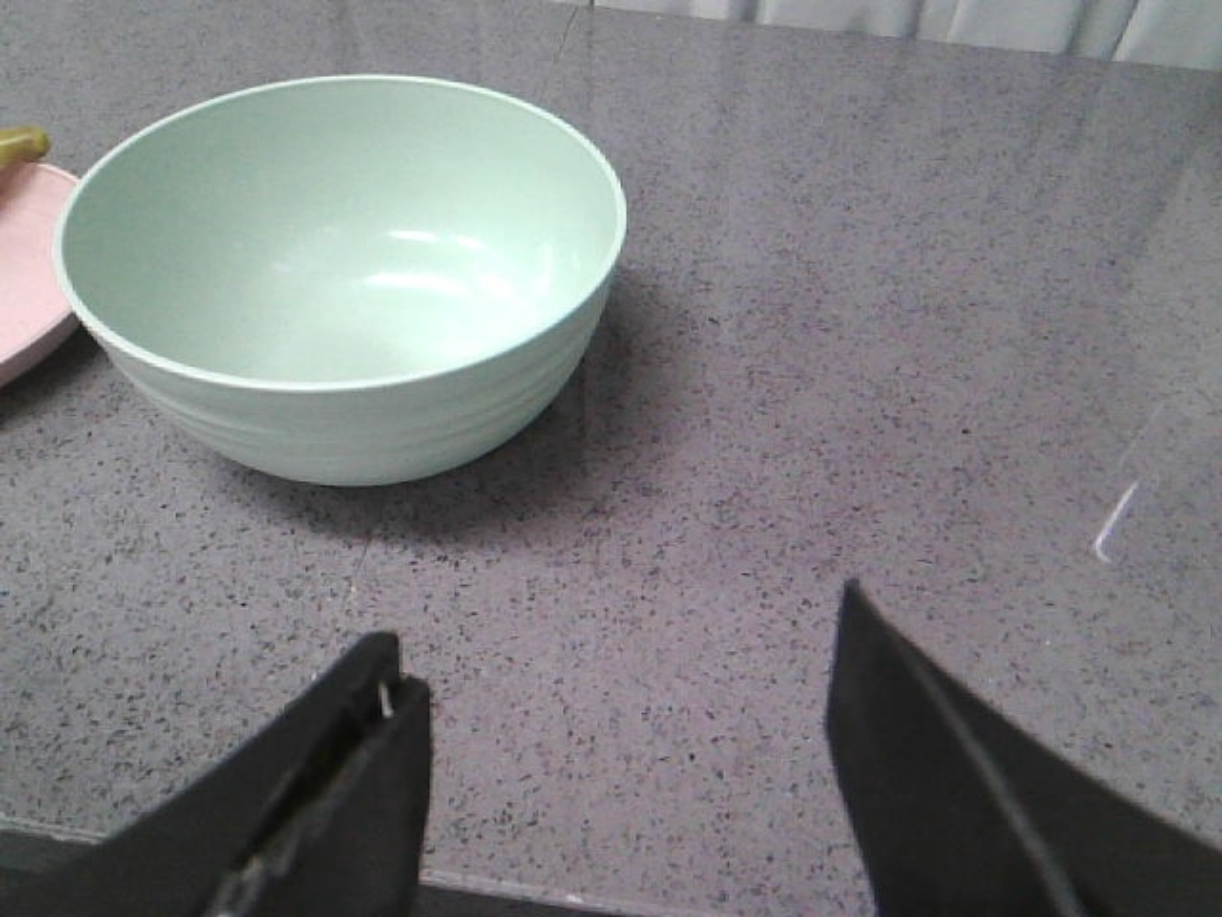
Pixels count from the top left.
How far does the plate lie from the point of view of this shot? Measure in m. Roughly is fine. Leave out the unit. 0.43
Does the width of the bowl at (346, 272) exceed 0.3 meters? no
